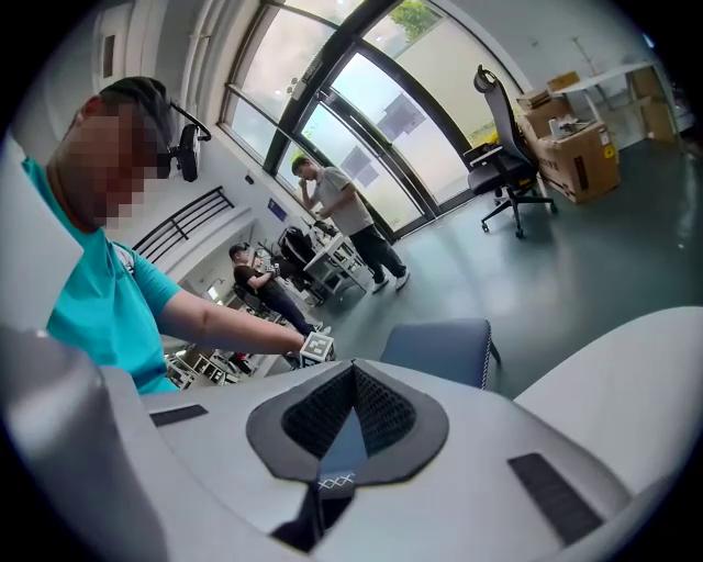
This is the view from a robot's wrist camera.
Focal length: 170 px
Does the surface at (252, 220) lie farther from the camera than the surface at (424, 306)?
yes
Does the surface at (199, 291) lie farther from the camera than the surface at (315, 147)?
yes
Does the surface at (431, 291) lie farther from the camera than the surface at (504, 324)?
yes
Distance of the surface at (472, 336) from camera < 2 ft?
yes
